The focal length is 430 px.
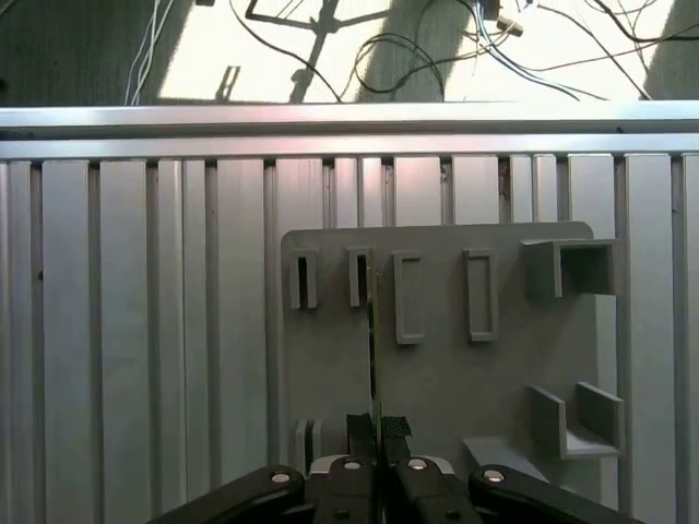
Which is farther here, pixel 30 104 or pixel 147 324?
pixel 30 104

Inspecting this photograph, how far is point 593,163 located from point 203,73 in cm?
108.8

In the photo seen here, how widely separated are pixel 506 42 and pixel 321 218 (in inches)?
43.37

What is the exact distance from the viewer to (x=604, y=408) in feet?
0.84

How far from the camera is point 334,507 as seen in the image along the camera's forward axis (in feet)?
0.32

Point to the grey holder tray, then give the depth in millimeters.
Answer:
(459, 382), 282 millimeters

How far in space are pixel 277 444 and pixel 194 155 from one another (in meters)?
0.20

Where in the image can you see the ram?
[374, 329]

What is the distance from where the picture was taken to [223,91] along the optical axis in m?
1.13

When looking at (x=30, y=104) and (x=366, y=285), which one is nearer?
(x=366, y=285)

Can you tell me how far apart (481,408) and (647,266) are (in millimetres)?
149

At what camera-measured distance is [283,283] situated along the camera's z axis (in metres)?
0.28

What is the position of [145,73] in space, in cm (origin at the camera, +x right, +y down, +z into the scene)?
(-52.9, -51.1, 112.4)

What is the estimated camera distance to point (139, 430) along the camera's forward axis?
0.29 metres

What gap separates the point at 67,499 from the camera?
11.23 inches

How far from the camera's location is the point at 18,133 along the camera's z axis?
28.9 centimetres

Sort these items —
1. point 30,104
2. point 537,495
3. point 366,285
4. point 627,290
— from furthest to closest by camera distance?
point 30,104 > point 627,290 > point 366,285 > point 537,495

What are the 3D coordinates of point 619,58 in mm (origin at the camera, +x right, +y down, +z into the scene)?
(720, -556, 1131)

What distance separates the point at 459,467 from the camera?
28.1cm
